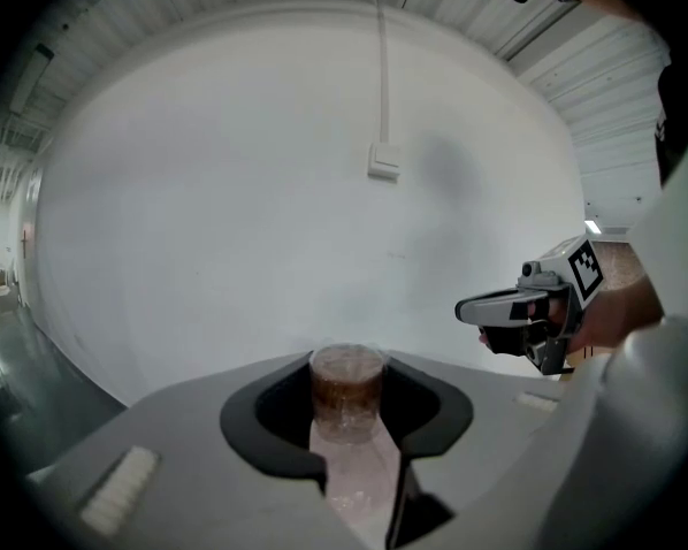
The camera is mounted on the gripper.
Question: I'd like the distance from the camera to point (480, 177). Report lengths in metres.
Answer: 0.486 m

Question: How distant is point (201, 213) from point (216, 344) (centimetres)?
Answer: 40.3 cm

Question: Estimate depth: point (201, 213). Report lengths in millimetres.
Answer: 408 mm

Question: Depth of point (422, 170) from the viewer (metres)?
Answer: 0.460 m

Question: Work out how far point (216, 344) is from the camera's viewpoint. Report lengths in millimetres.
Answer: 465 mm

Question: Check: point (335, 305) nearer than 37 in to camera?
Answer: yes

